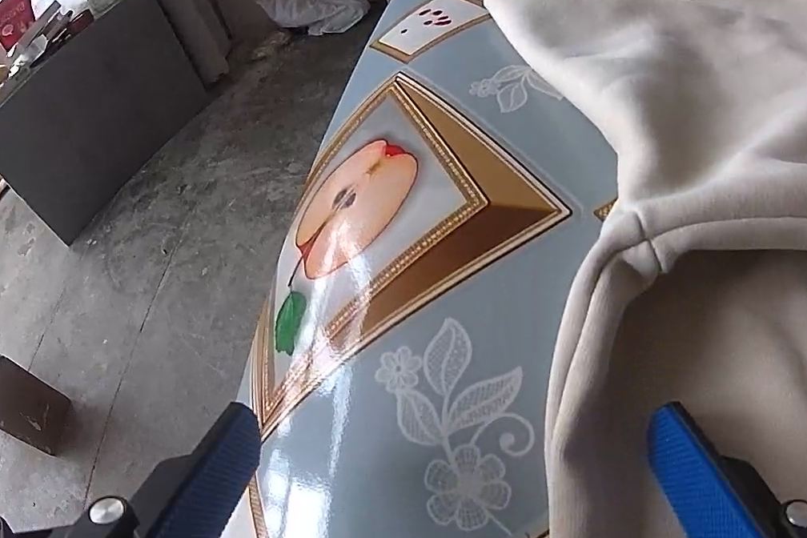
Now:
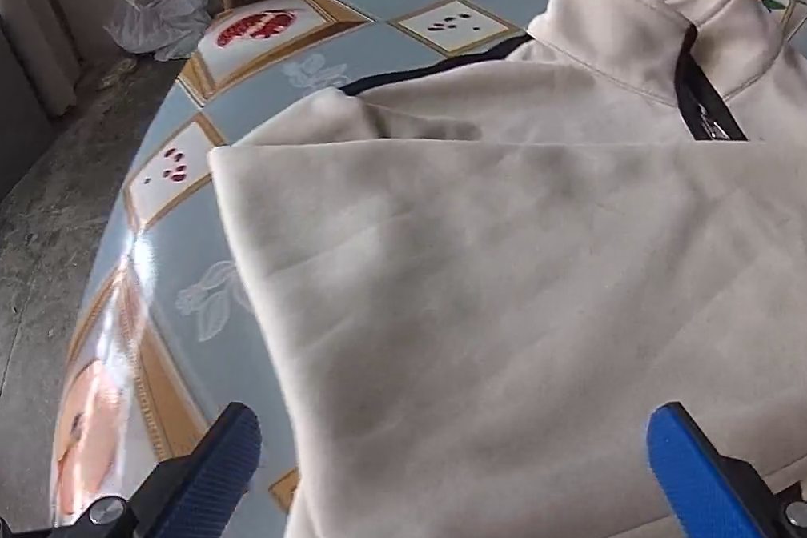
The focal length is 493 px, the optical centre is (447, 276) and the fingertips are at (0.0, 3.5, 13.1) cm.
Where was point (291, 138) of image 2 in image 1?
out of view
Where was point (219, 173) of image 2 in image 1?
[498, 6]
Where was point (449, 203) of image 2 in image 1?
[699, 40]
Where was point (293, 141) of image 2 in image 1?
out of view
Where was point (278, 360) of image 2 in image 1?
[586, 102]
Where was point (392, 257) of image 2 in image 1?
[667, 55]
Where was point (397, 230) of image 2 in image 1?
[665, 43]
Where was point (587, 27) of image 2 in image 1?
out of view
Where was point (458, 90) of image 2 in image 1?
out of view
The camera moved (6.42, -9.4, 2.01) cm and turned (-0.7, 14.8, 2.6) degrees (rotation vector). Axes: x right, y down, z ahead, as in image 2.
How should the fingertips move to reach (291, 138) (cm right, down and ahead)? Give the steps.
Same point in image 1: out of view, so can't triangulate
Estimated depth ≈ 20.5 cm
Right of the camera ≈ -6.9 cm
Down from the camera ≈ -6.1 cm
From the fingertips = (right, down, depth) − fingertips = (-6.9, -6.1, 20.5) − (0.0, 3.5, 13.1) = (-6.9, -9.6, 7.4) cm
If I closed now, would that point be between the fingertips? no
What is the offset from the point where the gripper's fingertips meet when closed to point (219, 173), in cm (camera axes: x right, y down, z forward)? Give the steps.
Same point in image 1: (498, 6)
Lens distortion: too large to triangulate
Estimated depth ≈ 19.9 cm
Right of the camera ≈ -10.1 cm
Down from the camera ≈ -4.6 cm
From the fingertips = (right, down, depth) − fingertips = (-10.1, -4.6, 19.9) − (0.0, 3.5, 13.1) = (-10.1, -8.1, 6.8) cm
If I closed now, would that point be between the fingertips? no
